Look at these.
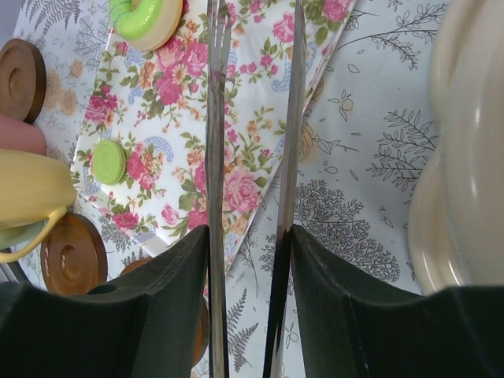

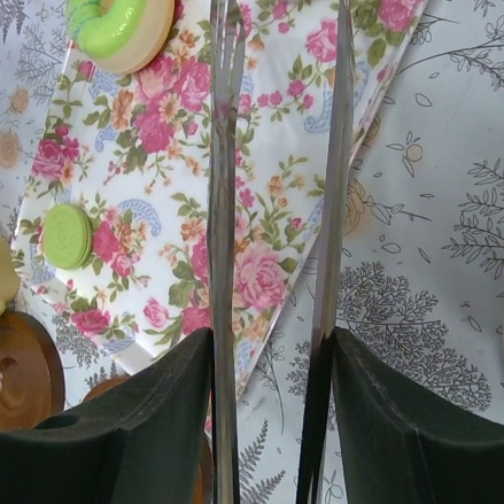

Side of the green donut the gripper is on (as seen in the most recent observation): right
